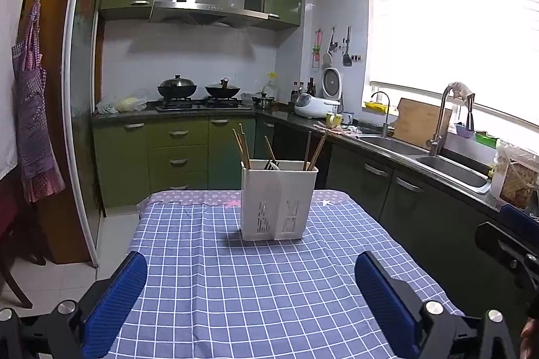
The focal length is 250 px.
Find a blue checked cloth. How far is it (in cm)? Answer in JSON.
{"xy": [235, 329], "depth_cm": 31.3}
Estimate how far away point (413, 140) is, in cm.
127.5
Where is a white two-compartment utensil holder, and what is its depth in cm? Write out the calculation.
Position in the image: (276, 199)
Edge pixels: (277, 239), (280, 160)
Span in the image = √((280 - 277)² + (239 - 160)²) = 79 px
Actual span ≈ 16.4 cm
Depth = focal length · actual span / span in the image = 250 · 16.4 / 79 = 51.9 cm
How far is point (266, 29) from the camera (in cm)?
227.1
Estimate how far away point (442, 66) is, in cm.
107.9
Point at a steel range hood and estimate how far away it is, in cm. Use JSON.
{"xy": [207, 6], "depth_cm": 158.8}
